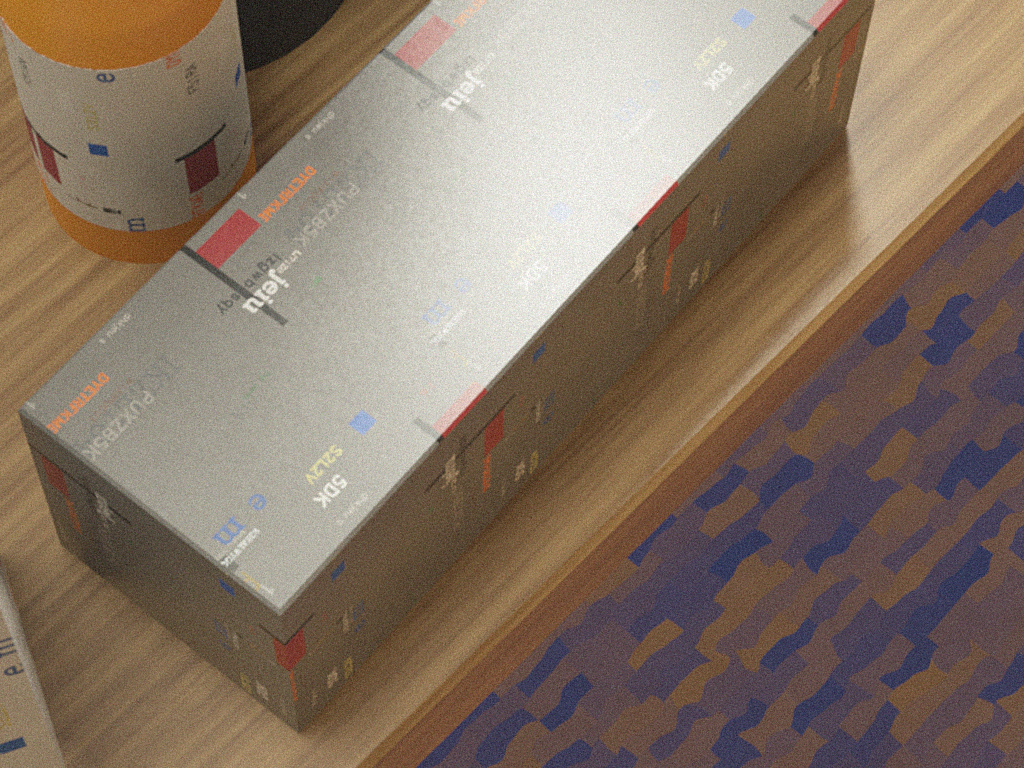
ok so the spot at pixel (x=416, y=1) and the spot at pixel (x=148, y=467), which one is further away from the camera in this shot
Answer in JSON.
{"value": "spot at pixel (x=416, y=1)"}
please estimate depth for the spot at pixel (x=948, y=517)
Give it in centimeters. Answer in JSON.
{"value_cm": 135.1}
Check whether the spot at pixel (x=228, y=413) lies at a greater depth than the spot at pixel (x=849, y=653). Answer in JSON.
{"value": false}
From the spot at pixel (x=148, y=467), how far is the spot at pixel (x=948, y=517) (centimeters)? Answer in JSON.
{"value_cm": 85.8}
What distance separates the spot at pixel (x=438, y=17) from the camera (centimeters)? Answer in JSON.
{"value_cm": 59.3}
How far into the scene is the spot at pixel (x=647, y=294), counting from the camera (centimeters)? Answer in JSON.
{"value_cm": 60.6}
